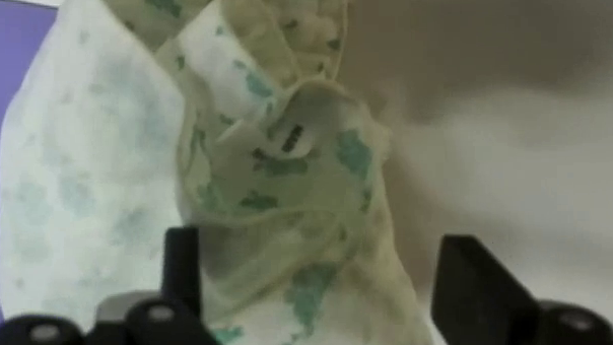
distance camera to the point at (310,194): 18.4 cm
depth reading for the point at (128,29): 17.4 cm
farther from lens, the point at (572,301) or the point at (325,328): The point at (572,301)
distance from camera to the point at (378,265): 19.0 cm
